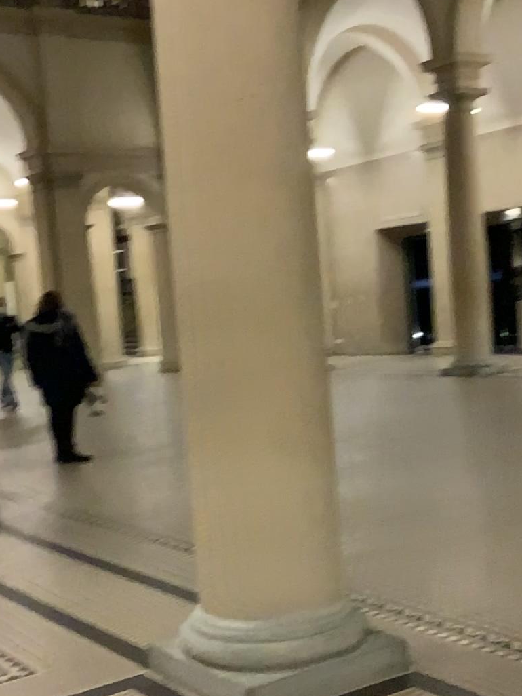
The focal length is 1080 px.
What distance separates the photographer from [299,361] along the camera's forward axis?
152 inches

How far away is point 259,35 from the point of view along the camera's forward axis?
380 centimetres

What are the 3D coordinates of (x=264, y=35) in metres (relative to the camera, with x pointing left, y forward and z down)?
(-0.01, 3.81, -1.08)

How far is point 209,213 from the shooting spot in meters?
3.76

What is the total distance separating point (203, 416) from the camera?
3.83 m

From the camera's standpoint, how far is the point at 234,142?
12.3 ft

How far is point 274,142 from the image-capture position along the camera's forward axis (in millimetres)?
3791

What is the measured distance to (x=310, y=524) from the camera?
390 centimetres

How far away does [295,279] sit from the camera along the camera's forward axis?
3814 millimetres

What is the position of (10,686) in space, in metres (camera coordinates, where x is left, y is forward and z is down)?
(0.96, 4.12, 1.30)

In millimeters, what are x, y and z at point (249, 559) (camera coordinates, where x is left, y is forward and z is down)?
(41, 3819, 750)

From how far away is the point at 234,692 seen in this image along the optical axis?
3.71 m
